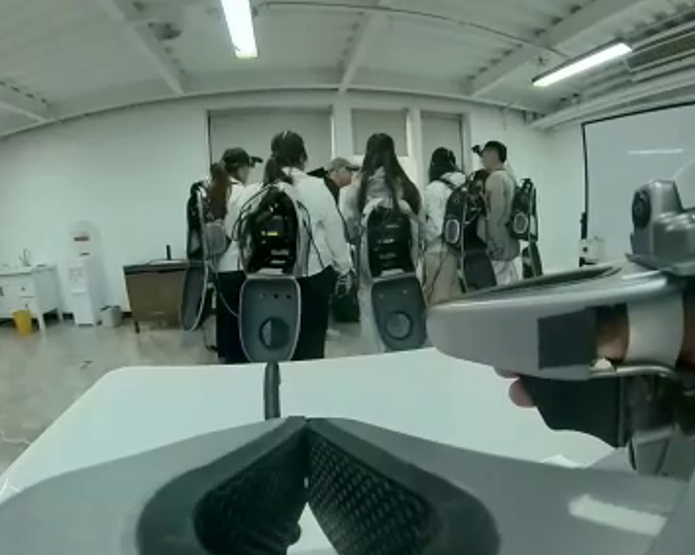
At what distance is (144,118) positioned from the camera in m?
2.709

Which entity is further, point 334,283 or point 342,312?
point 342,312

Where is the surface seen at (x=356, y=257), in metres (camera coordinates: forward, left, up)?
(1.605, -0.049, 0.106)

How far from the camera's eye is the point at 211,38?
2040 mm

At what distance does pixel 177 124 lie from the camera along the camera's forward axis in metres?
2.854

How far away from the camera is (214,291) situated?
1638mm

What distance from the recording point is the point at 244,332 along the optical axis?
1309 mm

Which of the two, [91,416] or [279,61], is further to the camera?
[279,61]

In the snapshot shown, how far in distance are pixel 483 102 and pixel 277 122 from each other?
2812 millimetres

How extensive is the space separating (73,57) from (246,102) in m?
1.911

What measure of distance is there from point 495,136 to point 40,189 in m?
6.009

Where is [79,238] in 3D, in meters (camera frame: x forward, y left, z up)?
(2.614, 3.098, 0.465)

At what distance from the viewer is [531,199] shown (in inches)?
79.62

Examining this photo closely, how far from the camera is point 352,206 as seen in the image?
1609 millimetres

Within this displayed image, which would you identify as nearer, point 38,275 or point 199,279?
point 199,279

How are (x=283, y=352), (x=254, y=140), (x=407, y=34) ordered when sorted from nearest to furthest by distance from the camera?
1. (x=283, y=352)
2. (x=407, y=34)
3. (x=254, y=140)

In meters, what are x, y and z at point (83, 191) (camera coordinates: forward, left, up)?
(2.602, 3.075, 1.042)

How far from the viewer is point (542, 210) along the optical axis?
4096 mm

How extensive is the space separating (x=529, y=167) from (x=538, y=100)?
991 millimetres

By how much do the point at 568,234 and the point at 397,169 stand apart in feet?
12.791

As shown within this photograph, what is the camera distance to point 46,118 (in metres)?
2.132

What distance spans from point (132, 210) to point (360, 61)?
300.8cm

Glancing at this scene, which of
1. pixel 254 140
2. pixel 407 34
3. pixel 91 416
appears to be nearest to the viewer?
pixel 91 416
